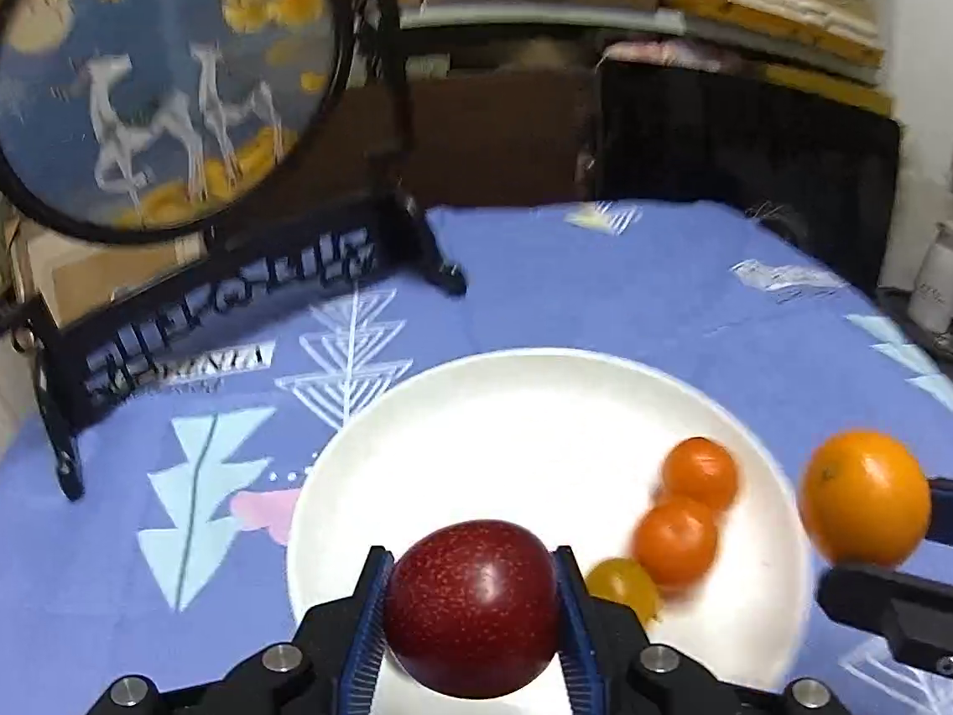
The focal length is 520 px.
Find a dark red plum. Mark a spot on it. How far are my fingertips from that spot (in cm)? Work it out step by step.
Where the fingertips would meet: at (467, 568), depth ≈ 13.1 cm
Dark red plum: at (474, 609), depth ≈ 9.0 cm
Forward = object depth − fingertip depth = 9.0 − 13.1 = -4.1 cm
Right of the fingertips ≈ 0.1 cm
Down from the fingertips ≈ -0.3 cm
Total distance = √(forward² + right² + down²) = √((-4.1)² + 0.1² + (-0.3)²) = 4.1 cm
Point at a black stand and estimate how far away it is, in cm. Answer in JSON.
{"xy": [158, 76], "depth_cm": 25.5}
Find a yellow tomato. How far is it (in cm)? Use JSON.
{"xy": [623, 588], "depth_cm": 20.1}
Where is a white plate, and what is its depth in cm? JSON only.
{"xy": [518, 420], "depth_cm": 31.7}
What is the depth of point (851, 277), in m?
1.17
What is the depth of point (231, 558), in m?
0.27
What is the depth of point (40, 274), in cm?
94.2
